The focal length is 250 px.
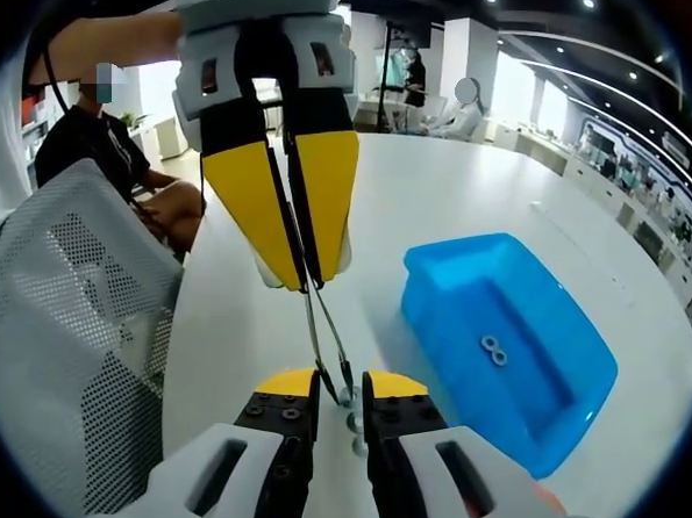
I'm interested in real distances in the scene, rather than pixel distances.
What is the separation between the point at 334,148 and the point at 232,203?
0.04 meters

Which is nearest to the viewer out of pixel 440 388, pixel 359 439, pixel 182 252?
pixel 359 439

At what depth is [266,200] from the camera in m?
0.07

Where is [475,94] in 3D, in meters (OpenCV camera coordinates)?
(1.071, -1.362, 1.490)

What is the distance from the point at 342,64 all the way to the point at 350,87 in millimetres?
14

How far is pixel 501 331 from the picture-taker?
0.17 meters

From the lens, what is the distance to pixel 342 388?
0.456 feet

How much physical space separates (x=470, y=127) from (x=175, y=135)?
12.529 ft

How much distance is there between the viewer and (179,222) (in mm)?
630

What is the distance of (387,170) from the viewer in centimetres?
42.7

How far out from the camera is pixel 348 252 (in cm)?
7.5

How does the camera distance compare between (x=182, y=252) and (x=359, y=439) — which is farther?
(x=182, y=252)

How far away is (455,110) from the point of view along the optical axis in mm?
1820

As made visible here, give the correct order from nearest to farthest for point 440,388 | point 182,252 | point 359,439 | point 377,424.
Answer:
point 377,424
point 359,439
point 440,388
point 182,252

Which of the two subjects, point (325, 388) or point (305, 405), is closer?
point (305, 405)

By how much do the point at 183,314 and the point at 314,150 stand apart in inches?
7.13

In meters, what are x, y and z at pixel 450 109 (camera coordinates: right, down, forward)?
(1.031, -1.470, 1.937)

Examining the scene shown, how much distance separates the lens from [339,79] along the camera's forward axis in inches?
2.97

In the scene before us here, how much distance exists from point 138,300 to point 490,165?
0.76 meters

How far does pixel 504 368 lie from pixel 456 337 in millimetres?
72

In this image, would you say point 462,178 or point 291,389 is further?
point 462,178

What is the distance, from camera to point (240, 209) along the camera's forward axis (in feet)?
0.21

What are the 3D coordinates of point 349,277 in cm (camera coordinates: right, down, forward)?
(0.3, 1.6, 21.6)
